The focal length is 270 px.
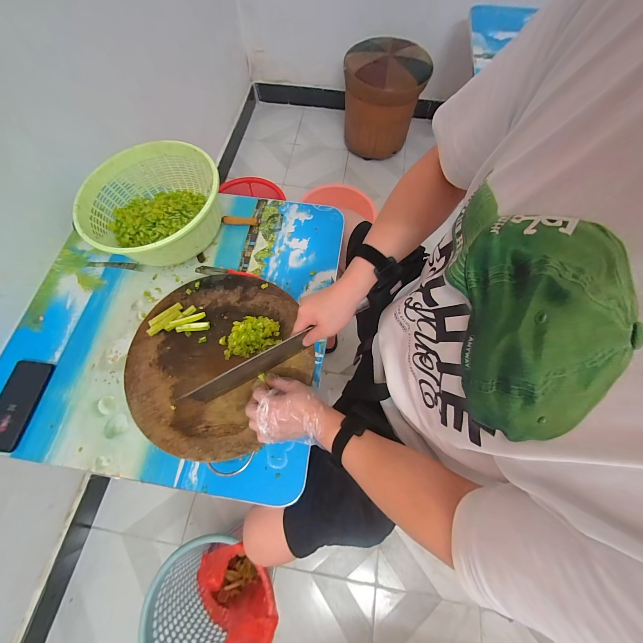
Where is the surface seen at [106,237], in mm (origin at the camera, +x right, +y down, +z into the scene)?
(-469, -182, 594)

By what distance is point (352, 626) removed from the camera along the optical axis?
2.526ft

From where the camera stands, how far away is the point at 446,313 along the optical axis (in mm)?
294

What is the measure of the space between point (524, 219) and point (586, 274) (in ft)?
0.194

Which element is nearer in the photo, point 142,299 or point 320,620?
point 142,299

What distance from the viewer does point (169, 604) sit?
0.642m

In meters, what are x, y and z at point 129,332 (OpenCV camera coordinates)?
(-0.400, 0.023, 0.567)

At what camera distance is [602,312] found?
0.149m

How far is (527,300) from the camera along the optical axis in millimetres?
199

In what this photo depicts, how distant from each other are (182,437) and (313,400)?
9.13 inches

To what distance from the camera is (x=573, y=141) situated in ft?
0.551

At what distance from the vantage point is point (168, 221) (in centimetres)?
58.2

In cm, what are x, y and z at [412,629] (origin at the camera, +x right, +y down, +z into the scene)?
(25.8, 86.7, 76.6)

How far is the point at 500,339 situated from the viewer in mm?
217

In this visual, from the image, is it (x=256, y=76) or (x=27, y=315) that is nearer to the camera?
(x=27, y=315)

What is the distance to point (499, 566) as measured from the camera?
21.1cm

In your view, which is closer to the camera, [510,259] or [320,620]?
[510,259]

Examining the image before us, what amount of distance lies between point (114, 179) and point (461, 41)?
1411mm

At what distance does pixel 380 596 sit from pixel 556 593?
34.51 inches

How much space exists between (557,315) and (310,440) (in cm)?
35.4

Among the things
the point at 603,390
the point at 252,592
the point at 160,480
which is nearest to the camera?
the point at 603,390

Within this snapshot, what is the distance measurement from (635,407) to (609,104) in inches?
6.55

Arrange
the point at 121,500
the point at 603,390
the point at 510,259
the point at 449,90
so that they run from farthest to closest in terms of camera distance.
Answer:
the point at 449,90 > the point at 121,500 > the point at 510,259 > the point at 603,390
